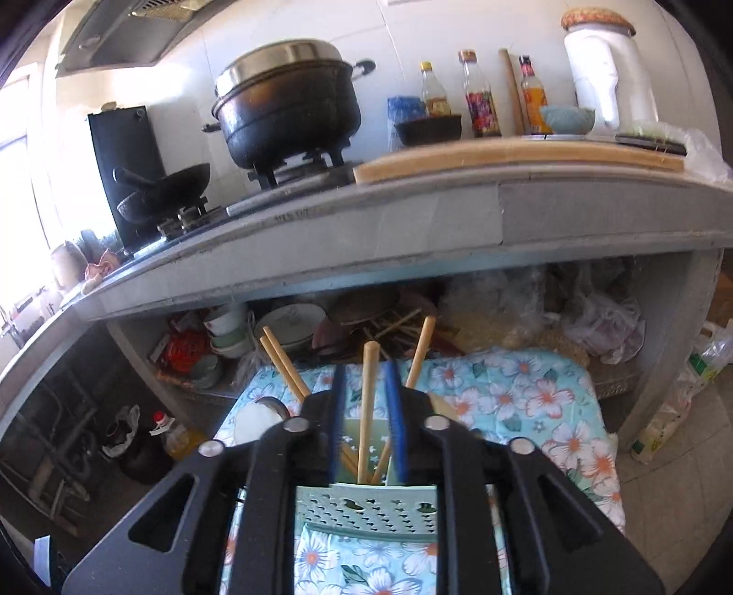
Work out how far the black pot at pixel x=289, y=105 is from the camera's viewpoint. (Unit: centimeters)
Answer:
35.3 cm
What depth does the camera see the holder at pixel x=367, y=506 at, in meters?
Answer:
0.176 m
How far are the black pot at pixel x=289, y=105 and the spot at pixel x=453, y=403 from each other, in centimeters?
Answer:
50.2 cm
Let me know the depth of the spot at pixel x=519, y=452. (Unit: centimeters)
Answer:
6.0 cm
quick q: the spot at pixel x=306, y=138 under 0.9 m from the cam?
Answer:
Yep
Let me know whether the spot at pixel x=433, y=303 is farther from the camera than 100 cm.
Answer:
Nope
